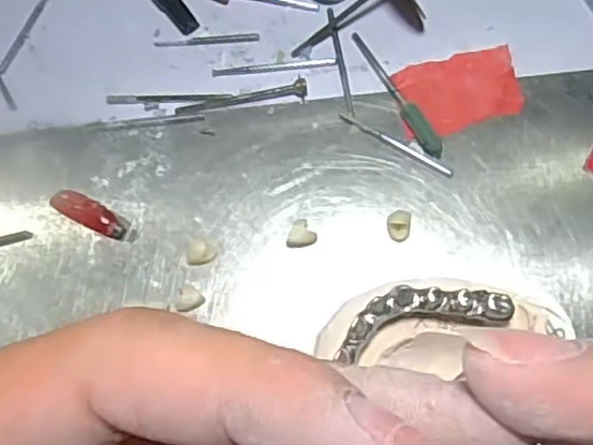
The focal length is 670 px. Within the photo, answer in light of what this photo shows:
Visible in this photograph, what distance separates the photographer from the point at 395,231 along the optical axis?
21.7cm

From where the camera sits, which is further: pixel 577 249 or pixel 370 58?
pixel 370 58

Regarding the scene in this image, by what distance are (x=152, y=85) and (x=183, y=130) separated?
2.1 cm

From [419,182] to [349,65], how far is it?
0.164ft

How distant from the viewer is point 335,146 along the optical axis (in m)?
0.228

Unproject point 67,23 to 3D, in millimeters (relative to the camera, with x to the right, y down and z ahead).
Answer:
(-85, -75, 248)

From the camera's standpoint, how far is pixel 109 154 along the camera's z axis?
232 mm

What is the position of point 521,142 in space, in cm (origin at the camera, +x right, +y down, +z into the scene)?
(7.8, -2.8, 22.5)

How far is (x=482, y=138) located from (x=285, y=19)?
0.084 meters

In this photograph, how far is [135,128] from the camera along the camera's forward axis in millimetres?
234

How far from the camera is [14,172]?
235mm

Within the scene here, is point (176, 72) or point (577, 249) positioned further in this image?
point (176, 72)

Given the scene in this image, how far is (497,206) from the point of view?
0.221 meters

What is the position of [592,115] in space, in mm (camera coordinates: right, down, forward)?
(103, -38, 224)

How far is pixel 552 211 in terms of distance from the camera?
0.716 feet

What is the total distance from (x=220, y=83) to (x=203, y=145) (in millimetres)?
24

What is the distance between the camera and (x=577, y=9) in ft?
0.777

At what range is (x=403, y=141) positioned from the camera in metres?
0.226

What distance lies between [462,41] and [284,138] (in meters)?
0.074

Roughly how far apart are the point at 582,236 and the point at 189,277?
0.426ft

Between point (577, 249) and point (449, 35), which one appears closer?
point (577, 249)
